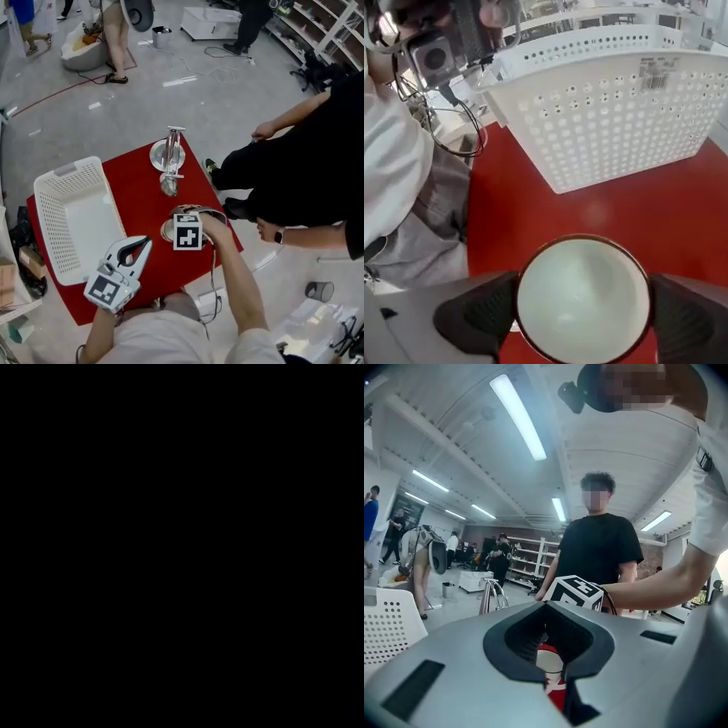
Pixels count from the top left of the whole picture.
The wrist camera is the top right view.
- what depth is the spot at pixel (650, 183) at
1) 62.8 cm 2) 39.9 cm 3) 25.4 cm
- 3
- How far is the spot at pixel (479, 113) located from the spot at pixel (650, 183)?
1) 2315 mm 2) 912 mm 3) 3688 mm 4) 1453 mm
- 1
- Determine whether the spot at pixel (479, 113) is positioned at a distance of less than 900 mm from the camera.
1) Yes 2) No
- 2
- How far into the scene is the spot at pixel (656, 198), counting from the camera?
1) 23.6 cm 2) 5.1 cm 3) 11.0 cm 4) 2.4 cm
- 1
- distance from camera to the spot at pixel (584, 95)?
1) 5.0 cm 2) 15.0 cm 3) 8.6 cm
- 2
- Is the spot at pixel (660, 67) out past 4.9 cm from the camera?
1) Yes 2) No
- 1
